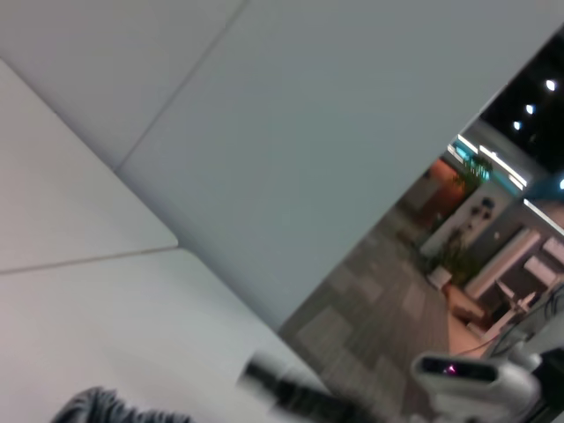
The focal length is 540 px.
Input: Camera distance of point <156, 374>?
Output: 0.53 m.
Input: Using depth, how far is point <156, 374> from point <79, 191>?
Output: The distance is about 0.32 m.
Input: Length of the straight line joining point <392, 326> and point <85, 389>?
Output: Close to 3.55 m.
